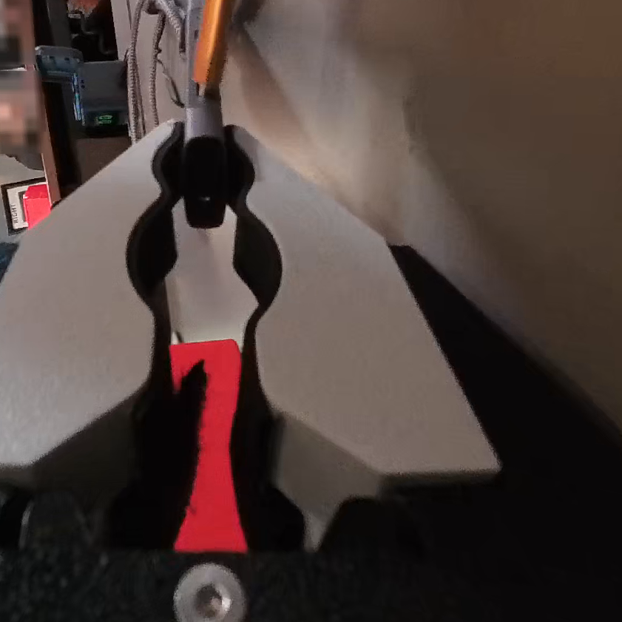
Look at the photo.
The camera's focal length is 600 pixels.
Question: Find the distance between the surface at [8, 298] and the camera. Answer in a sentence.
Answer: Measured from the camera, the surface at [8, 298] is 79 mm away.

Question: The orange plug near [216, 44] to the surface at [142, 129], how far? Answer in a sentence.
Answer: A straight line from the orange plug near [216, 44] to the surface at [142, 129] would be 418 mm long.

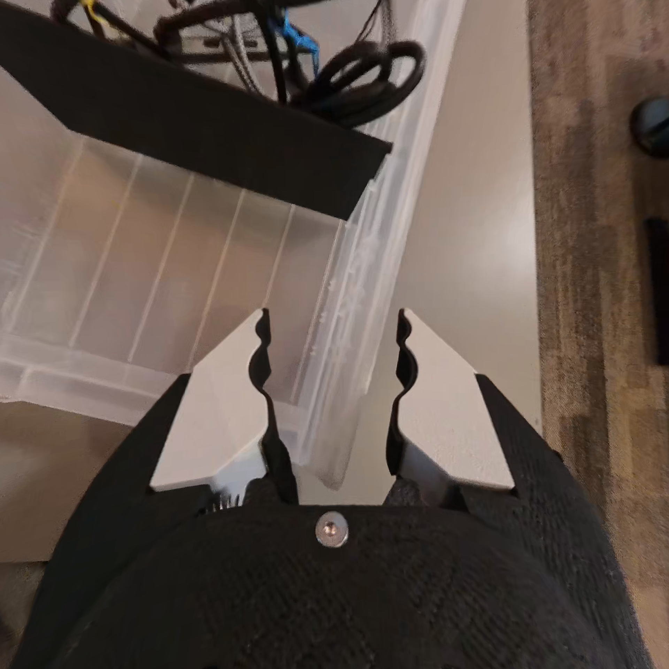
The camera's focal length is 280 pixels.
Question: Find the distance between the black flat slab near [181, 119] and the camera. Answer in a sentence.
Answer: Measured from the camera, the black flat slab near [181, 119] is 141 mm away.

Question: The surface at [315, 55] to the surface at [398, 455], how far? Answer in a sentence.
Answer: A straight line from the surface at [315, 55] to the surface at [398, 455] would be 212 mm long.

